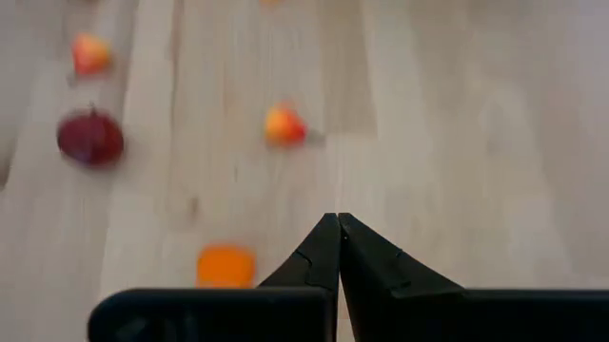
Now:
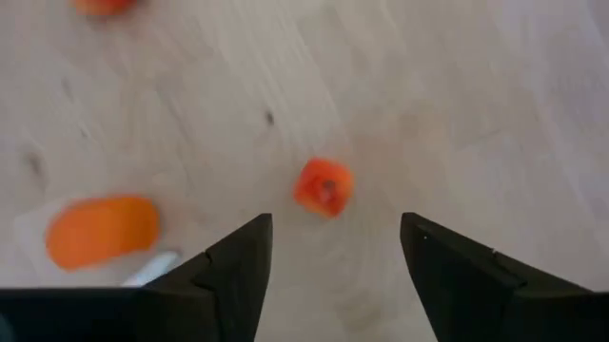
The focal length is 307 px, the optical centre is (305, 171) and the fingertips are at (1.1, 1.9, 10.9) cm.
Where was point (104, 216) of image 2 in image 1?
[229, 259]
